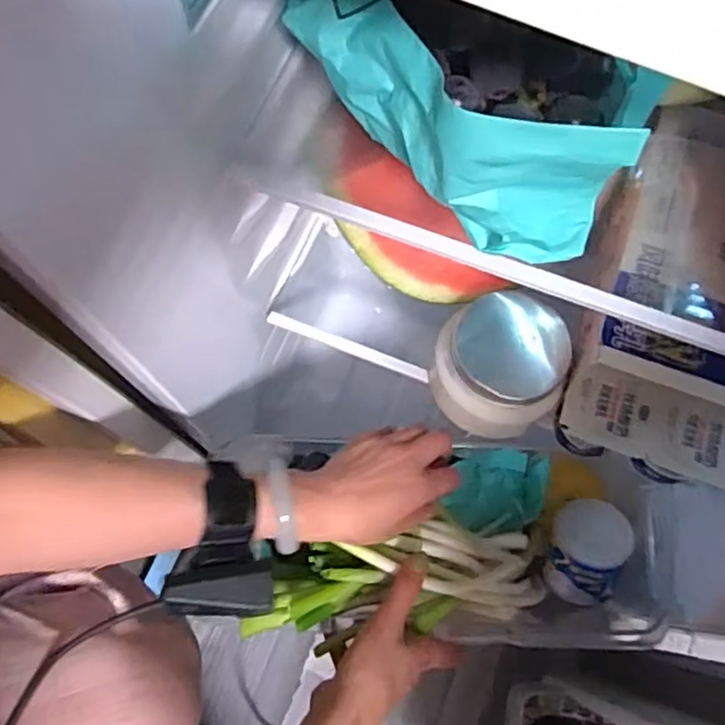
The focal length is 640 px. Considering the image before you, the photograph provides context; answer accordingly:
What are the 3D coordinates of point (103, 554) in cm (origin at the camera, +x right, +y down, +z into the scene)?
(-16.0, 11.8, 39.3)

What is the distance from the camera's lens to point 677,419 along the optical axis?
454mm

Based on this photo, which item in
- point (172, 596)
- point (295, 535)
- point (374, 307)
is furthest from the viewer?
point (374, 307)

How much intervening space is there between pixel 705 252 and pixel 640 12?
0.32 meters

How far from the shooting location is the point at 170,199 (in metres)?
0.32

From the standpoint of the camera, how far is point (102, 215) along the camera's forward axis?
0.28 m

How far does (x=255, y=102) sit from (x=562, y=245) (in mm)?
186

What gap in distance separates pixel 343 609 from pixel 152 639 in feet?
0.47

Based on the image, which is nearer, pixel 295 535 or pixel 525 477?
pixel 295 535

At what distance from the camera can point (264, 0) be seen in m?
0.34

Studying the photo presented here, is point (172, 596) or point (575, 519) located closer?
point (172, 596)

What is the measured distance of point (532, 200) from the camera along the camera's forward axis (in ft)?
0.93

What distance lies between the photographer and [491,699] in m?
0.72

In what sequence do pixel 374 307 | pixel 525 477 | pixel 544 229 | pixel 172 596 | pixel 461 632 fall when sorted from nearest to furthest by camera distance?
1. pixel 544 229
2. pixel 172 596
3. pixel 461 632
4. pixel 525 477
5. pixel 374 307

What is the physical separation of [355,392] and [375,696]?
368mm

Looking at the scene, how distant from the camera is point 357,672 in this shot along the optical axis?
41.9cm

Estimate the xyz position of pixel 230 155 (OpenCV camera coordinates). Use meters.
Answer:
(-0.072, -0.114, 0.347)

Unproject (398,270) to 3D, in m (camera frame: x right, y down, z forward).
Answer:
(0.026, -0.066, 0.452)

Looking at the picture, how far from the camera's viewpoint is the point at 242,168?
14.21 inches

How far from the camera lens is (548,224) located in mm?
298

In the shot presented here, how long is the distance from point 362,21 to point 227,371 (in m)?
0.30

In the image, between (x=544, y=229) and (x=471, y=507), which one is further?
(x=471, y=507)

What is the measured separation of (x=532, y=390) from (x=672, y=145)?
0.649 ft
